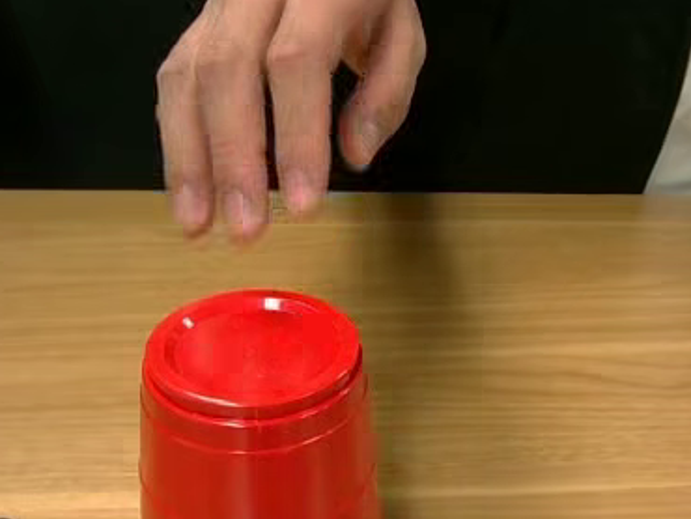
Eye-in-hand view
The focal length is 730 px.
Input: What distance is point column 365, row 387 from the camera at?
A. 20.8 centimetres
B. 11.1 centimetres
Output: A
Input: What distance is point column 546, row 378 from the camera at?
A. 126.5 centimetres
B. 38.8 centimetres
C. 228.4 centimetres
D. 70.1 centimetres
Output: B
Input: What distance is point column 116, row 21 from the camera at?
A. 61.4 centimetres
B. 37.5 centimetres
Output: A
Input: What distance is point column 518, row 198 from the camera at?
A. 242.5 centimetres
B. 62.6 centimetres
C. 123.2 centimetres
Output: B
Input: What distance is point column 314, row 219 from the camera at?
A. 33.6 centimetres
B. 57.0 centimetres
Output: B
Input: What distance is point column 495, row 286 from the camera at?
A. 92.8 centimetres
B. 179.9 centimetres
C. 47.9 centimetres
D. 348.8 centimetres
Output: C
